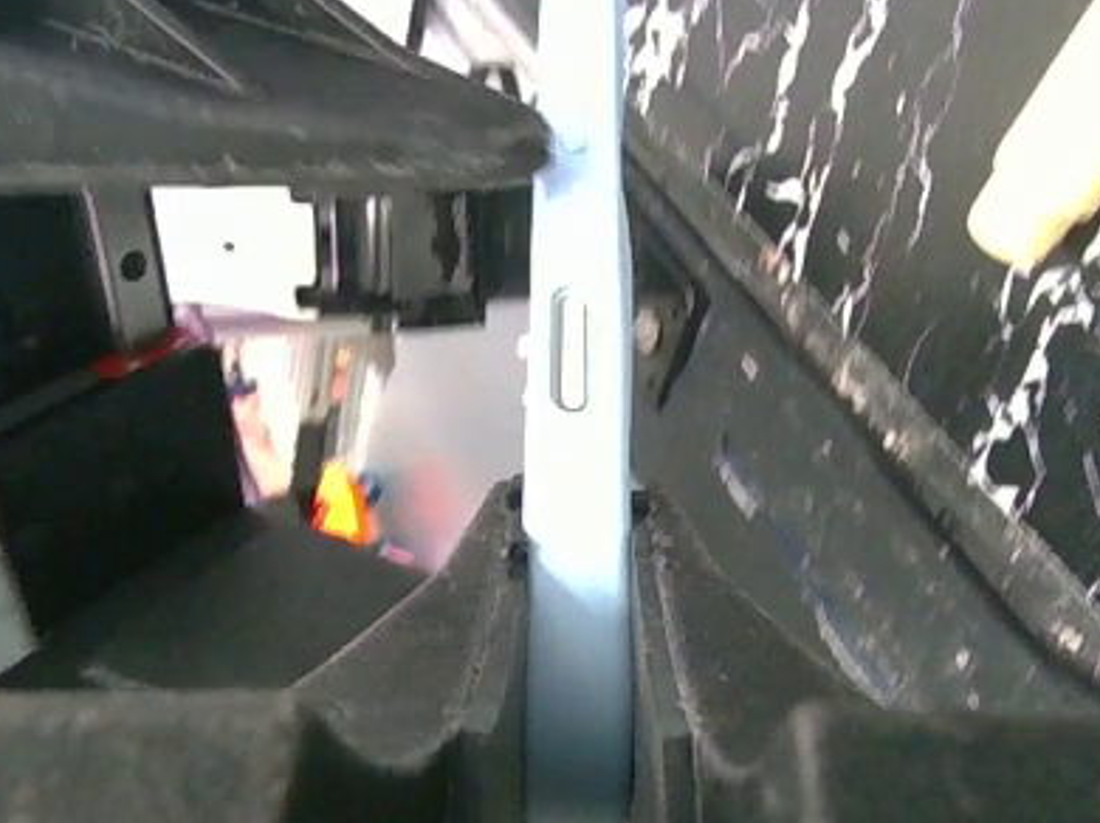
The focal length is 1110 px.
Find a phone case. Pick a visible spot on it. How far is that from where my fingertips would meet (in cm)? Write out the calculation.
Where the fingertips would meet: pixel (585, 508), depth ~ 14.9 cm
Phone case: pixel (573, 238), depth ~ 14.0 cm
Ahead = object depth - fingertip depth = 14.0 - 14.9 = -0.9 cm
Right of the fingertips ~ -0.1 cm
Down from the fingertips ~ -3.5 cm
Distance = sqrt(ahead**2 + right**2 + down**2) = sqrt((-0.9)**2 + (-0.1)**2 + (-3.5)**2) = 3.6 cm
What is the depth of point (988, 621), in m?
0.356
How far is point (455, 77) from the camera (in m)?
0.144
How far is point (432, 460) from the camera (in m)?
0.823
